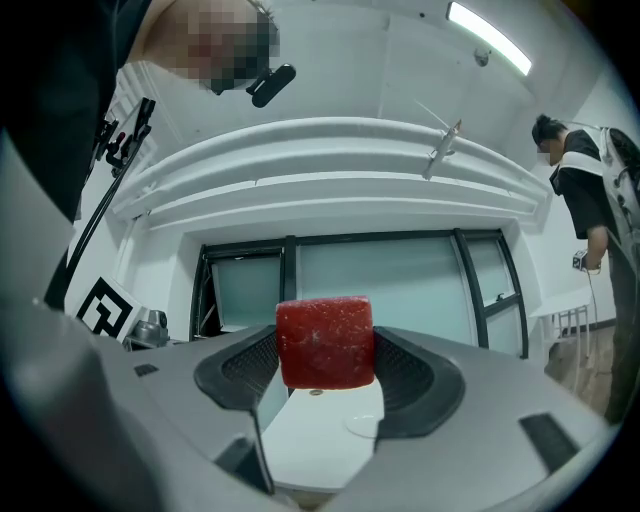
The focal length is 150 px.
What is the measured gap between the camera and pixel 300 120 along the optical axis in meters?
0.628

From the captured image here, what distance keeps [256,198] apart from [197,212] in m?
0.589

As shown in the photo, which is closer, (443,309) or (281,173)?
(281,173)

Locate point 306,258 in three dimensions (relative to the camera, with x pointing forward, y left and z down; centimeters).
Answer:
(128.7, 13.5, 3.5)

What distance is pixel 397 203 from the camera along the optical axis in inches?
41.98

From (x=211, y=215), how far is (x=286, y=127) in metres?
0.943

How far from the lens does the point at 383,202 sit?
1.072 metres

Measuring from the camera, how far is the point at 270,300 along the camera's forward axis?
128.7 centimetres

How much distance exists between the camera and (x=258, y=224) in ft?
3.466

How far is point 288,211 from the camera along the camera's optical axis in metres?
1.061

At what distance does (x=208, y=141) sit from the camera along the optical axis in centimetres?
63.0

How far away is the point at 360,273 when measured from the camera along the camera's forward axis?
1.226m

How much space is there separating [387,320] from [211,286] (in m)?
1.633

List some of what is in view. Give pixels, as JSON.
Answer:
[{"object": "plate", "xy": [367, 421]}]

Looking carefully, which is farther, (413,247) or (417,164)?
(413,247)

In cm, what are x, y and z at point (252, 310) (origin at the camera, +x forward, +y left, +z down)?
(127.3, 64.2, 51.6)

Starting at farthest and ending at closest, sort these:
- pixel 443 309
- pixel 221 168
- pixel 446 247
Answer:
pixel 446 247 → pixel 443 309 → pixel 221 168

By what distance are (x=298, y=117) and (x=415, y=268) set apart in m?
1.401
